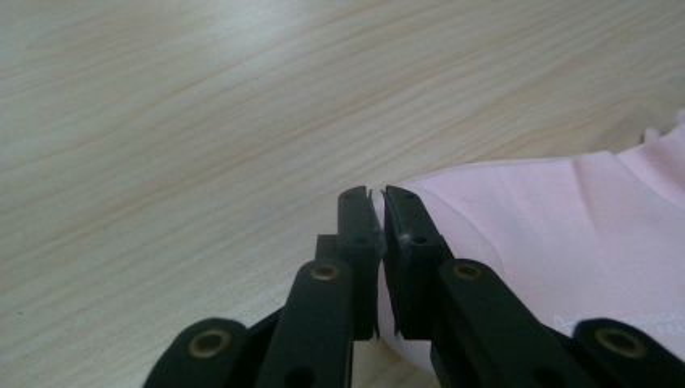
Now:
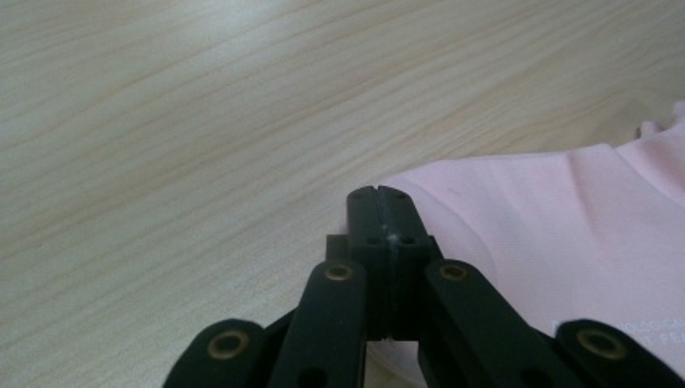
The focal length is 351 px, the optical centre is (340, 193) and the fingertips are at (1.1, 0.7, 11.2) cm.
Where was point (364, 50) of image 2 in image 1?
[387, 61]
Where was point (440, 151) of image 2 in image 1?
[454, 152]
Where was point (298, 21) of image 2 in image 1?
[326, 34]
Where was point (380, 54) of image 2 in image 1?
[401, 64]
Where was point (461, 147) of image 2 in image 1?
[474, 150]
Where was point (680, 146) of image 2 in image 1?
[678, 150]
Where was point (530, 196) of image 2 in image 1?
[537, 195]
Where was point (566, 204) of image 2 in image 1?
[571, 203]
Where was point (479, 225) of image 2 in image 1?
[485, 226]
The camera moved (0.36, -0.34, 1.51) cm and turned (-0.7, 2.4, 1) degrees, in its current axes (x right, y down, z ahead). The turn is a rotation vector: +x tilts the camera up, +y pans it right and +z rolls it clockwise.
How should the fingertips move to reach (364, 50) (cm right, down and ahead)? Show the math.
In image 1: (387, 61)
Lens distortion: small
With the camera's turn undone = (387, 61) rotated by (0.7, -2.4, -1) degrees = (370, 56)
Disparity in x = 370 - 364 = 6 px, too small to triangulate
Depth ≈ 15.3 cm
Right of the camera = (x - centre x) * depth / focal length = (364 - 340) * 15.3 / 351 = 1.0 cm
Down from the camera = (y - centre y) * depth / focal length = (50 - 193) * 15.3 / 351 = -6.2 cm
From the fingertips = (right, down, depth) - fingertips = (1.0, -6.2, 15.3) - (1.1, 0.7, 11.2) = (-0.1, -6.9, 4.1) cm
If I closed now, would that point be between the fingertips? no
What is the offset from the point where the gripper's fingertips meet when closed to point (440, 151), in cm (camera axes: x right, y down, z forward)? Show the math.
In image 1: (454, 152)
Lens distortion: small
With the camera's turn undone = (454, 152) rotated by (0.7, -2.4, -1) degrees = (437, 146)
Disparity in y = 146 - 151 = -5 px, too small to triangulate
Depth ≈ 13.7 cm
Right of the camera = (x - centre x) * depth / focal length = (440 - 340) * 13.7 / 351 = 3.9 cm
Down from the camera = (y - centre y) * depth / focal length = (151 - 193) * 13.7 / 351 = -1.6 cm
From the fingertips = (right, down, depth) - fingertips = (3.9, -1.6, 13.7) - (1.1, 0.7, 11.2) = (2.8, -2.3, 2.5) cm
If I closed now, would that point be between the fingertips? no
